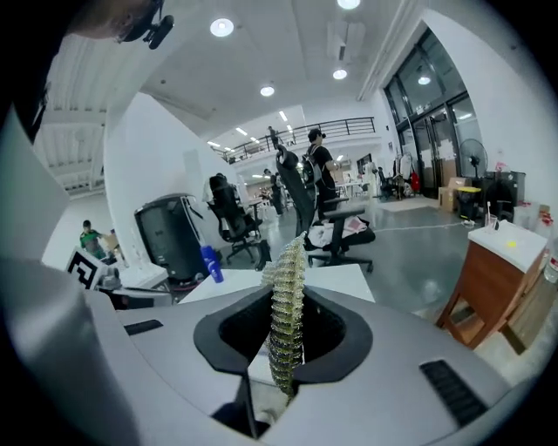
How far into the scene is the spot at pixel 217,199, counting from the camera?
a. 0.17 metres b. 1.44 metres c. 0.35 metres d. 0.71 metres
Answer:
b
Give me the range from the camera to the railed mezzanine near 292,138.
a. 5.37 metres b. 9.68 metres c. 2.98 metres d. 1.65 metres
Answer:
a
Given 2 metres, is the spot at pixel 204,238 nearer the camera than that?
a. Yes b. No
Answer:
a
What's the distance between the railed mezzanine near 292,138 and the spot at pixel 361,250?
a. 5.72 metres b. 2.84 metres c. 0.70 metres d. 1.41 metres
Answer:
a
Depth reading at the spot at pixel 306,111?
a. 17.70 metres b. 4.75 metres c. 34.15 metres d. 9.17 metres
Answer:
b
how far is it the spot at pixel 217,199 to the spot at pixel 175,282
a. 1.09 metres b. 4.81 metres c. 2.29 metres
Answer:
a
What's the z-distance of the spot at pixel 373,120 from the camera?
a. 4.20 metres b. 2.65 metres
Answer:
a
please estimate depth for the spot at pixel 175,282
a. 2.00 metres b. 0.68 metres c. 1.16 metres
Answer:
c
